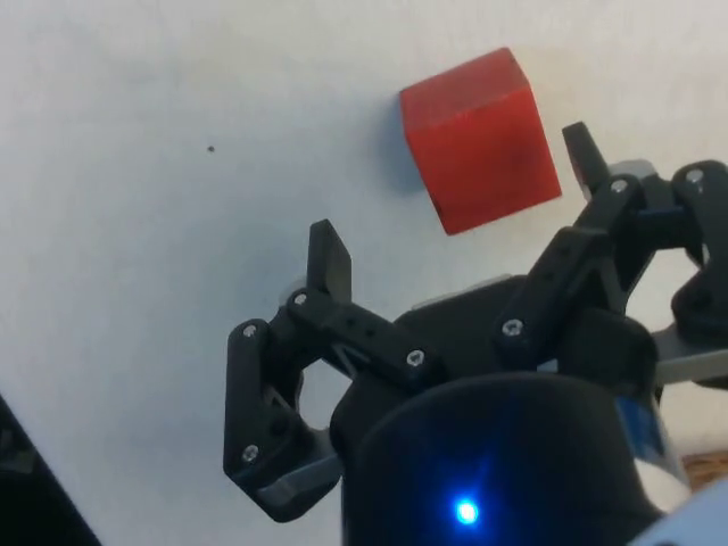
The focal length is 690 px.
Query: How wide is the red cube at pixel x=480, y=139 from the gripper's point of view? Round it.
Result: 5 centimetres
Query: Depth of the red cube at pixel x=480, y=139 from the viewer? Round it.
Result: 26 centimetres
